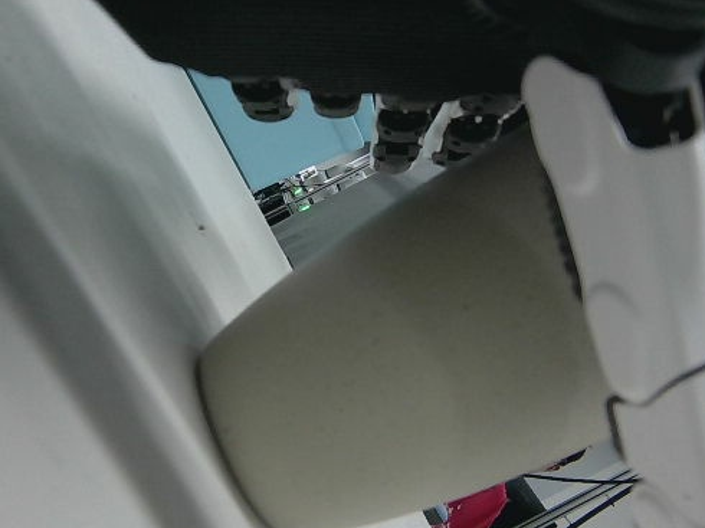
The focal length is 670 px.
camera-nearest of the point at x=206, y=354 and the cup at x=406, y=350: The cup at x=406, y=350.
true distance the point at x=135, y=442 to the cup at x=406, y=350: 55 millimetres.
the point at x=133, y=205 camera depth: 180 millimetres.
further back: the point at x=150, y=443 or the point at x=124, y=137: The point at x=124, y=137.
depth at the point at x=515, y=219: 136 millimetres.
